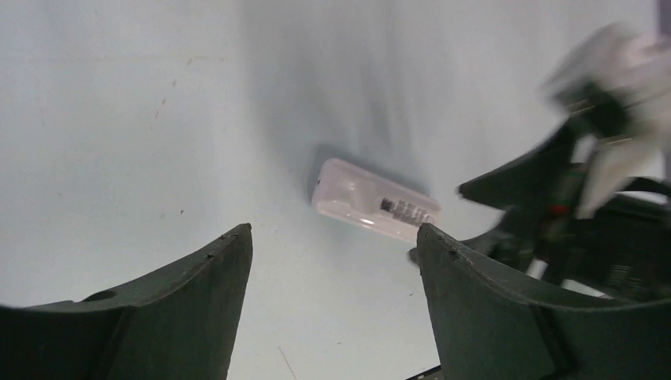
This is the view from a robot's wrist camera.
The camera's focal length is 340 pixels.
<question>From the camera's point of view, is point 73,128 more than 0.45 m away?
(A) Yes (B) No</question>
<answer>(B) No</answer>
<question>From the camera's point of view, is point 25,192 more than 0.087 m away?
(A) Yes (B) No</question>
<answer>(A) Yes</answer>
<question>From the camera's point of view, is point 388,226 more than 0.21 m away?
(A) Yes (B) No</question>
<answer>(A) Yes</answer>
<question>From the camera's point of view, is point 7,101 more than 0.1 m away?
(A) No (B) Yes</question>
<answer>(B) Yes</answer>
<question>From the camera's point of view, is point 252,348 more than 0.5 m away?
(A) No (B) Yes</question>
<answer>(A) No</answer>
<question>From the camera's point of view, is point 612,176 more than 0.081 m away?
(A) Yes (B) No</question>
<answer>(A) Yes</answer>
